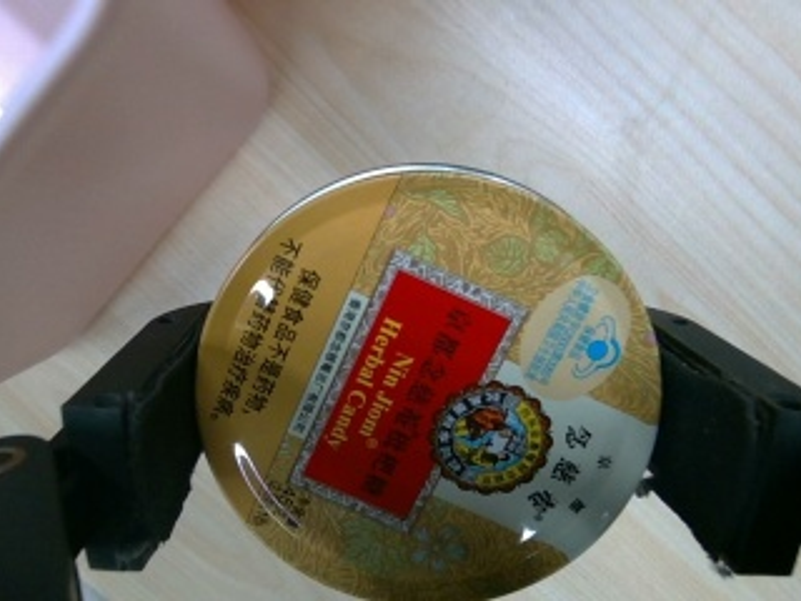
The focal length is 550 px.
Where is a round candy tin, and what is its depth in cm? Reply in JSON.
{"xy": [429, 384], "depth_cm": 7.0}
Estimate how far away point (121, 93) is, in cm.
10.2
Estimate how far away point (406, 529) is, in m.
0.07
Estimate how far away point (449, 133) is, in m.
0.20
